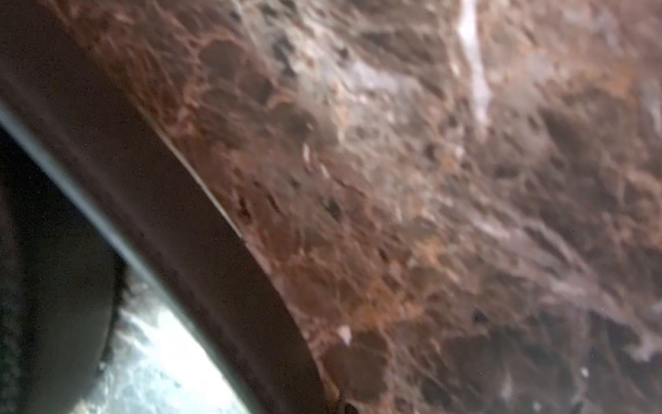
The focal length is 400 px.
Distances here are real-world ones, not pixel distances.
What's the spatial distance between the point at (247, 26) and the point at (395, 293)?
62 mm
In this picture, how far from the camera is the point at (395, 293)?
90 mm
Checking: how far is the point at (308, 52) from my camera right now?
82 mm
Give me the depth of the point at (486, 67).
79 mm
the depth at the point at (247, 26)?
82 mm
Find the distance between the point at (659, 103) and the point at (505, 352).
55 mm
